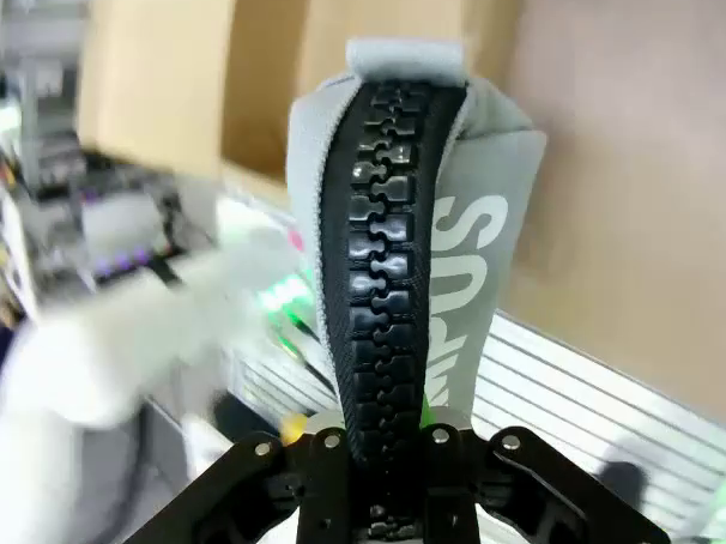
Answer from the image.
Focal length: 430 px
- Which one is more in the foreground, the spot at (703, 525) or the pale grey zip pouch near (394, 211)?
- The pale grey zip pouch near (394, 211) is closest.
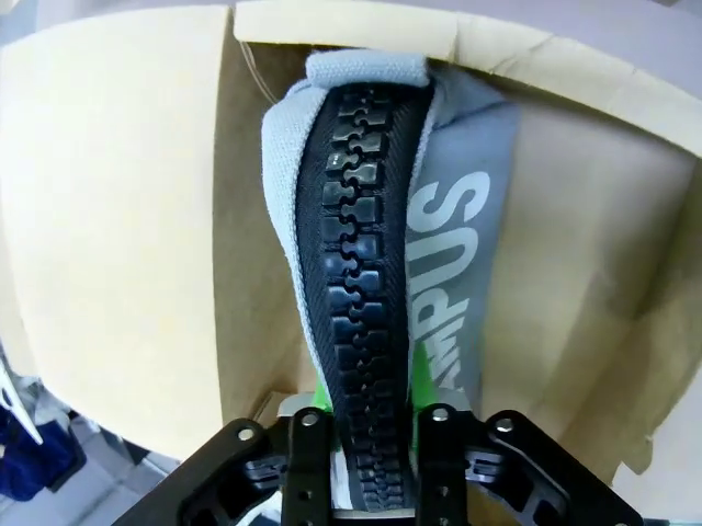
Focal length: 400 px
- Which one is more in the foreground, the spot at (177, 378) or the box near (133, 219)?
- The box near (133, 219) is closest.
